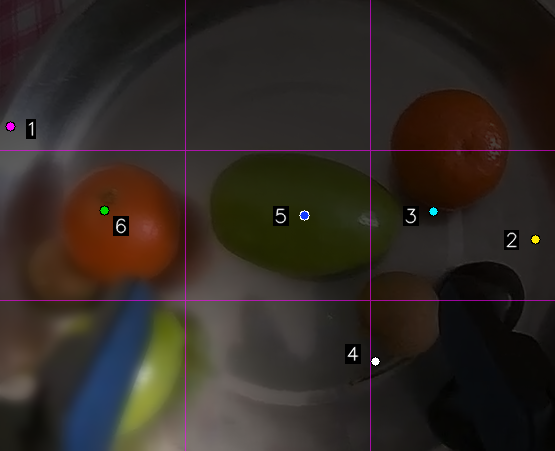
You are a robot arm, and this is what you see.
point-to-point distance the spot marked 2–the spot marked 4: 6.7cm
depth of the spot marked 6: 15.4cm
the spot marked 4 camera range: 16.6cm
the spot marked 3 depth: 17.0cm
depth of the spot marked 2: 15.9cm
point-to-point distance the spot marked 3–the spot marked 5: 5.1cm
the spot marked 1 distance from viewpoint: 17.5cm
